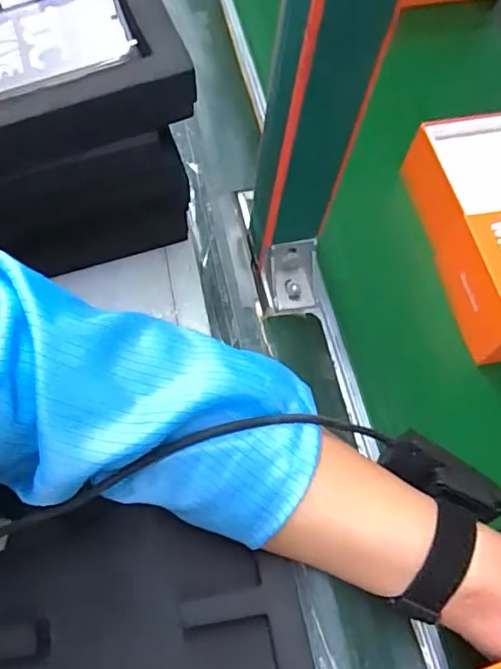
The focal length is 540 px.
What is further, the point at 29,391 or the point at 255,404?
the point at 255,404

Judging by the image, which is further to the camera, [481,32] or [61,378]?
[481,32]

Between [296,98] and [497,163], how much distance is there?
24.7cm

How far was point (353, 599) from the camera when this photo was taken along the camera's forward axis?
335 millimetres

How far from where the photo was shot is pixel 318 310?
0.43 m

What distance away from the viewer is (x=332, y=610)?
0.33 meters

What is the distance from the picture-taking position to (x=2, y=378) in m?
0.22

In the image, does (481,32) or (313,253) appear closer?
(313,253)

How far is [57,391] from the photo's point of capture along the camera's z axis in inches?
9.18

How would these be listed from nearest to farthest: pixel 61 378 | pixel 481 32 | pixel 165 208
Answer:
pixel 61 378, pixel 165 208, pixel 481 32

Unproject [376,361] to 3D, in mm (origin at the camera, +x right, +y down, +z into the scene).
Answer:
(110, 26, 504)

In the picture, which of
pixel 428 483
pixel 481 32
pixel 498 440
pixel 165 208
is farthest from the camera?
pixel 481 32

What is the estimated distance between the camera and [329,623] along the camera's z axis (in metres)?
0.33

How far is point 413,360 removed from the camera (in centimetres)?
49.1

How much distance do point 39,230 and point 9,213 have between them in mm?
27

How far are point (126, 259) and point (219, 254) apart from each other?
0.256 feet

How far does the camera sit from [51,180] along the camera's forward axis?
1.100ft

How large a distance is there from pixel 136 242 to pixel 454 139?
0.27 metres

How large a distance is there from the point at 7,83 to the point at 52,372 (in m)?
0.20

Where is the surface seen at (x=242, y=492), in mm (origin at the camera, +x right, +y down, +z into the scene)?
(-5, 81, 272)

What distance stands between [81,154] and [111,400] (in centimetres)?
16.6

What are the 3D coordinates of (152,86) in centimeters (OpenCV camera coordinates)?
(-5.7, -13.9, 31.2)

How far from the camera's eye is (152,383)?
0.857ft
